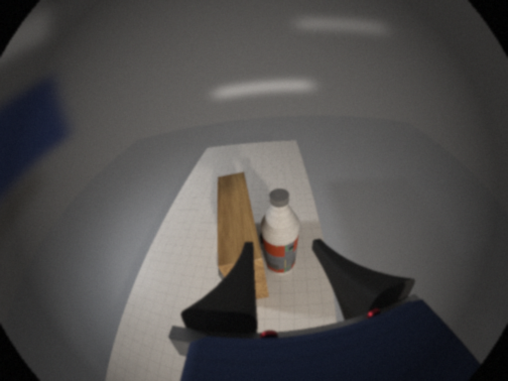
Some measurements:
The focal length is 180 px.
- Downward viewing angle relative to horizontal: 38°
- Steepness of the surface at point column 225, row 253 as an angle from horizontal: 0°
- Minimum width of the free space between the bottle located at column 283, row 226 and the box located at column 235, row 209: 0.4 inches
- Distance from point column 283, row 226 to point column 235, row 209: 3.4 inches
